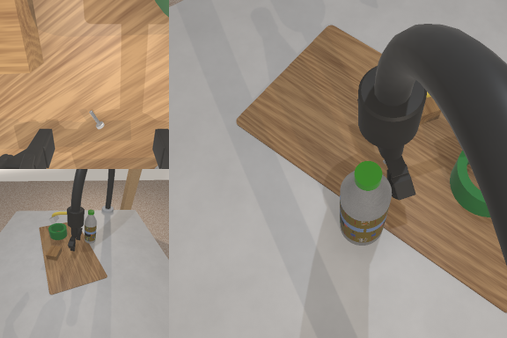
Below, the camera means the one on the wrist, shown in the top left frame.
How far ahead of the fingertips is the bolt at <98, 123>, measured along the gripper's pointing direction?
Roughly 0.011 m.

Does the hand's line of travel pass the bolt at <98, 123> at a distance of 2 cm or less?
Yes.

